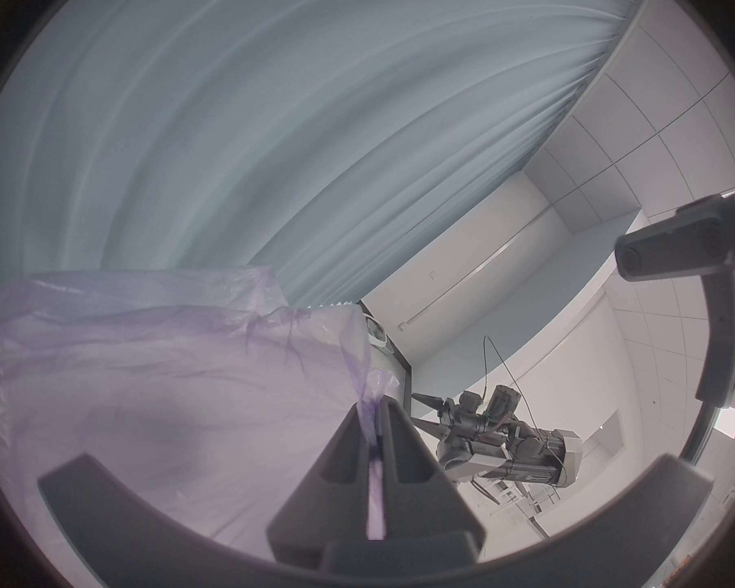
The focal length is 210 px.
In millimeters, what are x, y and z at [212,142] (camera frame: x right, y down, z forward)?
(-224, -215, 217)

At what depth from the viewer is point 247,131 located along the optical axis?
0.231 metres

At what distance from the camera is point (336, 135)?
1.273 feet

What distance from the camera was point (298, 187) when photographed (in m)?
0.430

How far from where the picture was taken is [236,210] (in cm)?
40.9

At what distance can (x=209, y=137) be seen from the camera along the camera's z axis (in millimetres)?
210

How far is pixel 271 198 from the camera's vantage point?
42.2 centimetres

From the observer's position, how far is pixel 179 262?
0.414m

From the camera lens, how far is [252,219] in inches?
17.04

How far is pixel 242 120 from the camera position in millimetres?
216
